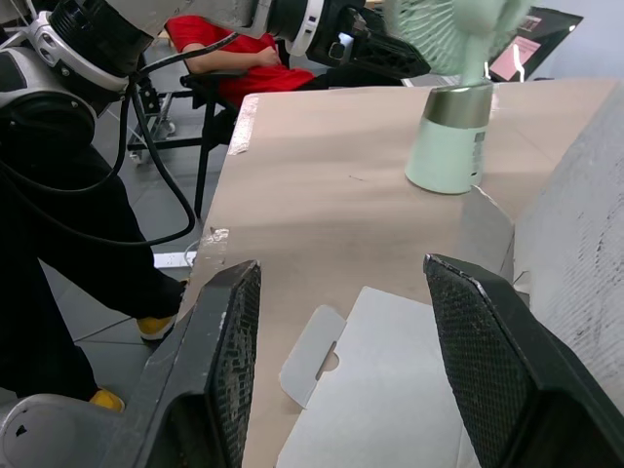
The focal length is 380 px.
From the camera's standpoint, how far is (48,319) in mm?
729

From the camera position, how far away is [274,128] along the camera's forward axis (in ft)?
1.755

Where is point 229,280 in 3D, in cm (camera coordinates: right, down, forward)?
(-1.7, 0.9, 7.9)

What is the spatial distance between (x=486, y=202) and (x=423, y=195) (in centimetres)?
14.9

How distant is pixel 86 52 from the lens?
0.275 meters

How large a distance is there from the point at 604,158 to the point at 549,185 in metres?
0.048

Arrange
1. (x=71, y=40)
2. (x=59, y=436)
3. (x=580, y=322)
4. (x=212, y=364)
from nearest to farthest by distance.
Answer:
1. (x=212, y=364)
2. (x=580, y=322)
3. (x=71, y=40)
4. (x=59, y=436)

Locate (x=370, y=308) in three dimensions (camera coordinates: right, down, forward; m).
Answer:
(0.040, 0.052, 0.267)

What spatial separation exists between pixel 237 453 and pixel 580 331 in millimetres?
86

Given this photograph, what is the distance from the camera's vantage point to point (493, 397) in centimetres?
6.7

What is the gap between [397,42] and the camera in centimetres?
30.9

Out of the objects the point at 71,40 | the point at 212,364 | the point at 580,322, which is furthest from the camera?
the point at 71,40

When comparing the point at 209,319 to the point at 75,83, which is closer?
the point at 209,319

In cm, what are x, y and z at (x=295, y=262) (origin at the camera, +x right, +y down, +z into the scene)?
(-1.4, 2.3, 31.0)

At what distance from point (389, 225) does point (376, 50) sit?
14.6cm

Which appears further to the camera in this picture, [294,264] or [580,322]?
[294,264]

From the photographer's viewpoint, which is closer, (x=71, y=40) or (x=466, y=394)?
(x=466, y=394)

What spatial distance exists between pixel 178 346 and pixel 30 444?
0.366 m

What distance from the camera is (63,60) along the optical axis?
0.900 feet

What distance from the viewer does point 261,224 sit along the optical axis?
35.3cm

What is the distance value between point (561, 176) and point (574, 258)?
0.067 meters

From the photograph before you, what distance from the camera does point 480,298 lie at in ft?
0.238

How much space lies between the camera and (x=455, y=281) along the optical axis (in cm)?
8.4
